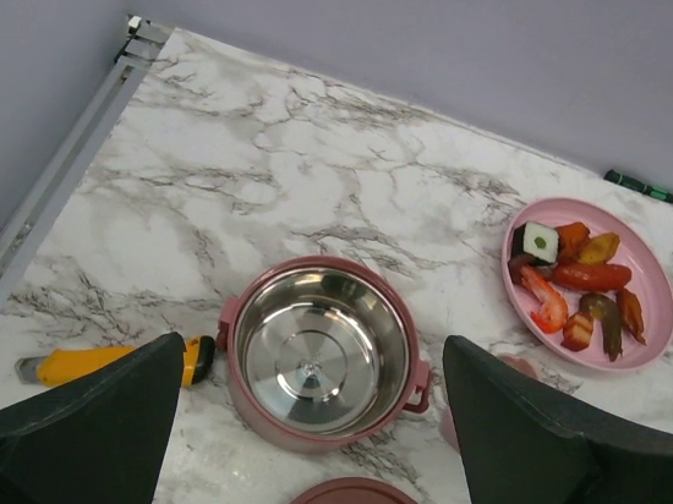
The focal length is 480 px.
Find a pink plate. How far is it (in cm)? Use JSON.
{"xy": [650, 283], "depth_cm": 52.3}
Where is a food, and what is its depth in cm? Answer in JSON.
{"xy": [535, 240], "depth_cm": 49.4}
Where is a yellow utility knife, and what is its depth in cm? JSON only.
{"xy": [56, 368], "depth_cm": 35.2}
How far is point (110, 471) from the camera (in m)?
0.10
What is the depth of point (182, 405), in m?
0.38
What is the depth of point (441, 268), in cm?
48.8
